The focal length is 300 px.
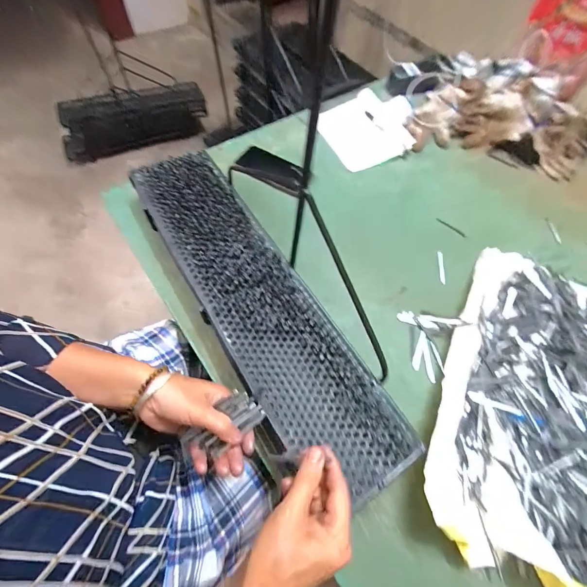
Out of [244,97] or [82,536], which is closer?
[82,536]

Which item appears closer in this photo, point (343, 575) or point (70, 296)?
point (343, 575)

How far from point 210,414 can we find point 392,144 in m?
0.851

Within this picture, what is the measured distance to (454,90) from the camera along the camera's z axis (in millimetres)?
809

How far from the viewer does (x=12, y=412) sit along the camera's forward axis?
8.90 inches

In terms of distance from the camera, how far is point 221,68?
4.802 ft

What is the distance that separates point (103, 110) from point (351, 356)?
5.858 ft

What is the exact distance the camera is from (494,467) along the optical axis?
40.3cm

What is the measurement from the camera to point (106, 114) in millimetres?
1519

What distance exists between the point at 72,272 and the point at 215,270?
1112 millimetres

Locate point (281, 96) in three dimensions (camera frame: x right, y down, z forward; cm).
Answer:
(-4.9, -81.2, 125.2)

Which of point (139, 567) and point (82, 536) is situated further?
point (139, 567)

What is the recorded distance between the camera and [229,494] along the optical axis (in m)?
0.408

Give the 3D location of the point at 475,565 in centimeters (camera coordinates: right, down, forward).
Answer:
(21.1, 31.4, 35.0)

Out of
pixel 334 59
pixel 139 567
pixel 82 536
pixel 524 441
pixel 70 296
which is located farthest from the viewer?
pixel 334 59

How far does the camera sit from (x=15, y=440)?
0.731 feet

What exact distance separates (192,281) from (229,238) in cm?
8.6

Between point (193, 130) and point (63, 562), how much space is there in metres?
1.798

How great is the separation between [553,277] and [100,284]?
1.379 meters

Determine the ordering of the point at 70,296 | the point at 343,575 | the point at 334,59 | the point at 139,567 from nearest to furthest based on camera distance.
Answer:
1. the point at 139,567
2. the point at 343,575
3. the point at 70,296
4. the point at 334,59

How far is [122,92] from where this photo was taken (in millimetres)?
1465

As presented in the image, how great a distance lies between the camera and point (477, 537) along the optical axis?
0.367 m

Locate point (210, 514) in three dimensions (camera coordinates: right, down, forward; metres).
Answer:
(-0.107, 0.284, 0.389)
